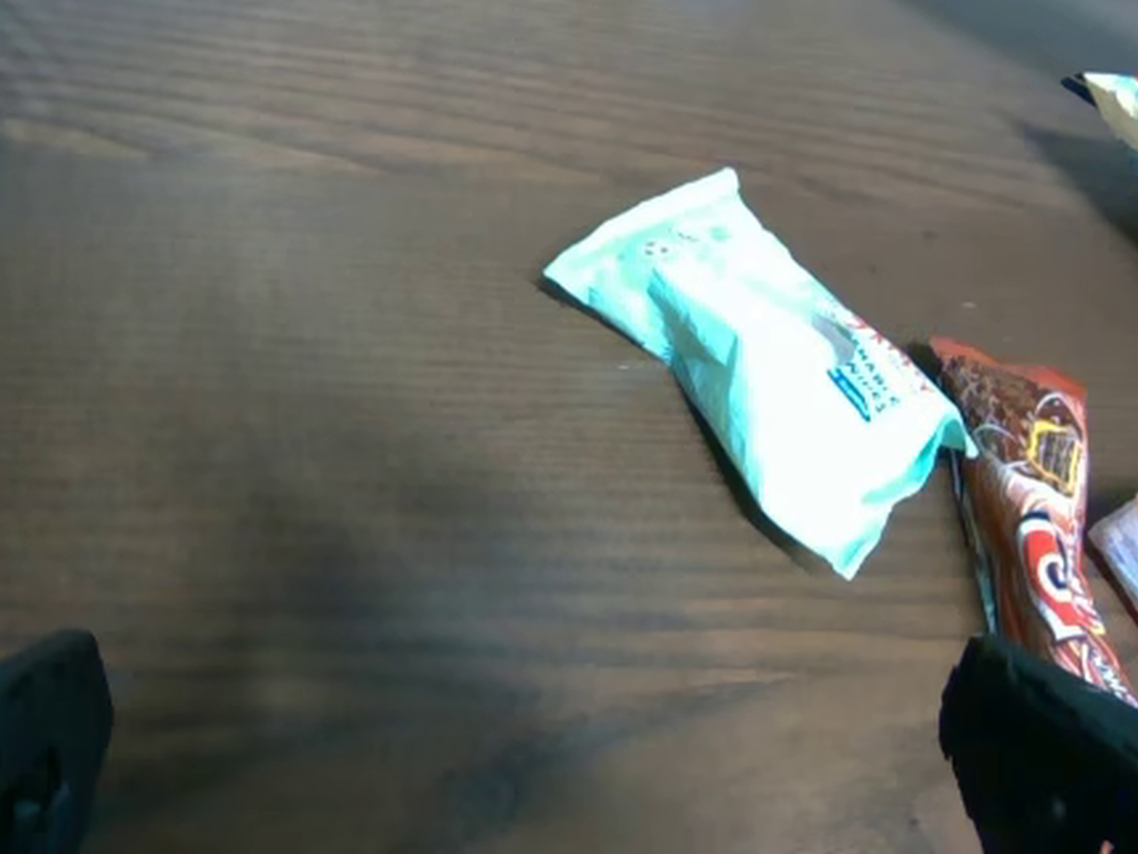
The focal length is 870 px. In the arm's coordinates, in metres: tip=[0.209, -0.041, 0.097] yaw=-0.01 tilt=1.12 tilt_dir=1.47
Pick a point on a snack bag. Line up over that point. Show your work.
Snack bag: pixel (828, 417)
Spot straight below the gripper: (411, 845)
Gap right in the picture ≈ 0.099 m
Gap up in the picture ≈ 0.101 m
Picture right, in the arm's axes = (cos(yaw), sin(yaw)) = (cos(-0.01), sin(-0.01)) = (1.000, -0.010)
Picture up, in the arm's axes = (-sin(yaw), cos(yaw)) = (0.010, 1.000)
Move = gap right × picture right + gap up × picture up = 0.099 × (1.000, -0.010) + 0.101 × (0.010, 1.000) = (0.100, 0.100) m
Target = tip + move = (0.209, -0.041) + (0.100, 0.100) = (0.309, 0.059) m
Distance to move = √(0.100² + 0.100²) = 0.141 m
Lined up before moving (within 0.02 m)? 0.141 ≥ 0.02, so no
